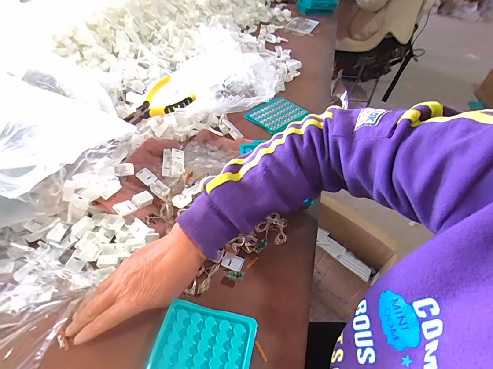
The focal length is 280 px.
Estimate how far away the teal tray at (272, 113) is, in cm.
63.3
